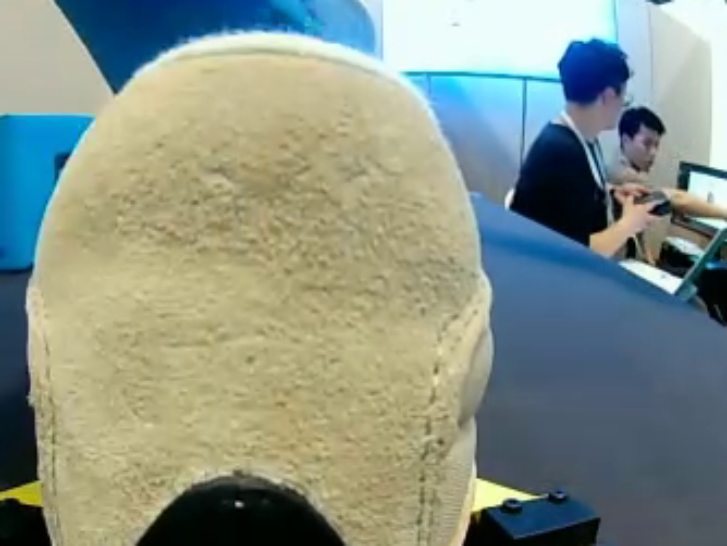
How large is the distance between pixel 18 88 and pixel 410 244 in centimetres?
276.0

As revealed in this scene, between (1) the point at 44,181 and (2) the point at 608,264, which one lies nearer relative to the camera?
(1) the point at 44,181

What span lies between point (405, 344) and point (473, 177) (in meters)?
2.25

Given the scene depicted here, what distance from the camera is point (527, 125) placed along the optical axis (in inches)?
77.99

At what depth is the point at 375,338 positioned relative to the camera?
62mm

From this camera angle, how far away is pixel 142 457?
54mm

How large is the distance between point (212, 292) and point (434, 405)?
0.113 feet

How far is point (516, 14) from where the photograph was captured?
158.7cm

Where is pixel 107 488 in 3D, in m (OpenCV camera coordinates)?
(-0.035, 0.031, 0.053)

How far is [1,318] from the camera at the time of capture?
0.761ft

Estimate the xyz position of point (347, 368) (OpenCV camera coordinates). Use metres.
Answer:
(-0.002, 0.013, 0.060)

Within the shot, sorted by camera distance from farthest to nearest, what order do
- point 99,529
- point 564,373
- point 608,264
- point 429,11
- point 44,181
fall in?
point 429,11
point 608,264
point 44,181
point 564,373
point 99,529

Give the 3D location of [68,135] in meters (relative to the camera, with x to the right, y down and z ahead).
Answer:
(-0.294, -0.148, 0.387)

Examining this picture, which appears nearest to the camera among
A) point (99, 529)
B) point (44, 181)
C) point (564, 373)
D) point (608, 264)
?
point (99, 529)

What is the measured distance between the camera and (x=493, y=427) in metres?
0.19

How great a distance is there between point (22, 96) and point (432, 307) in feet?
9.06

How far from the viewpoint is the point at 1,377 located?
0.559ft

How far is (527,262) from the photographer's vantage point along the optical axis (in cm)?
48.7

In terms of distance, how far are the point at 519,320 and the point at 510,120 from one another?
194.8 centimetres

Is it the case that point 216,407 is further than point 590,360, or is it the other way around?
point 590,360

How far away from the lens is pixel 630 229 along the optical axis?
123.3 centimetres

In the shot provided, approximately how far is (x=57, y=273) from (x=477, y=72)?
6.517 ft
